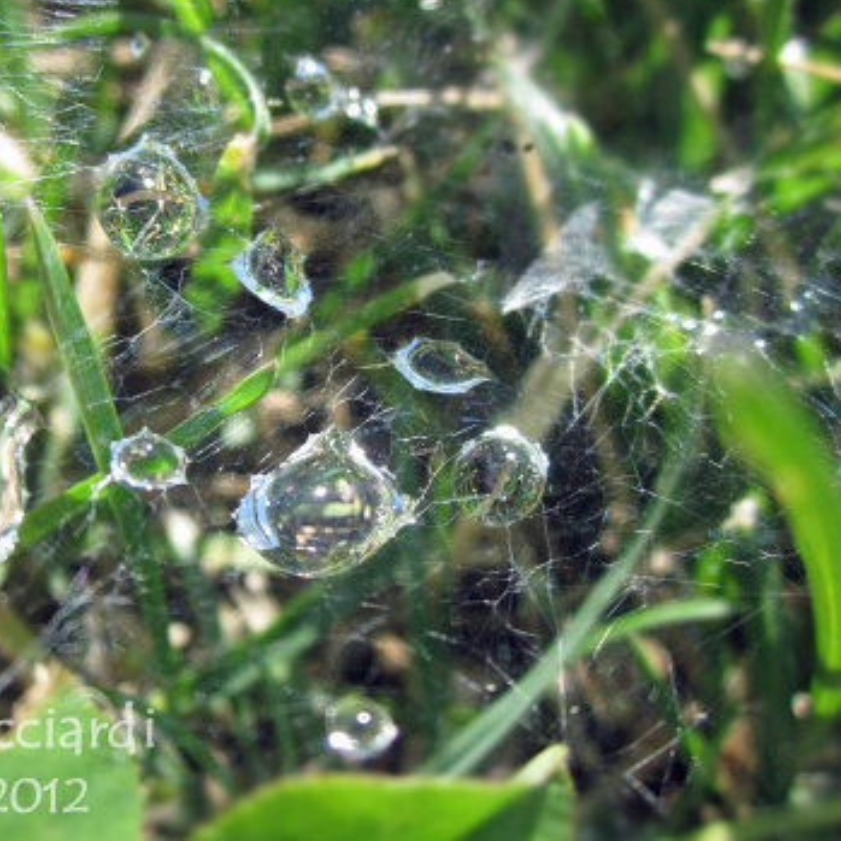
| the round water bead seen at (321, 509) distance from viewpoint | 0.063 m |
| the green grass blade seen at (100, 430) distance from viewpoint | 0.065 m |
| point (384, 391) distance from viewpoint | 0.068 m |
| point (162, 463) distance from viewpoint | 0.065 m |
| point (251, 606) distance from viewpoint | 0.069 m |
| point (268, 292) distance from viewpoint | 0.070 m |
